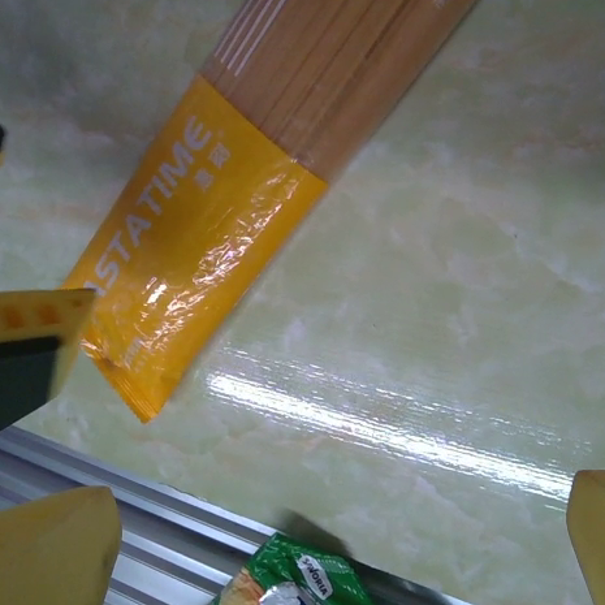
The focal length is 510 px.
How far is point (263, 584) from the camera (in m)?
0.262
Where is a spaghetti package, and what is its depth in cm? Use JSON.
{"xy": [309, 68], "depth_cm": 21.0}
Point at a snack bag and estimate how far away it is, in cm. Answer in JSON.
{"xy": [289, 579], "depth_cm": 26.0}
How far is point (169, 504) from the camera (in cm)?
30.3
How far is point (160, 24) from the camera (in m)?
0.257
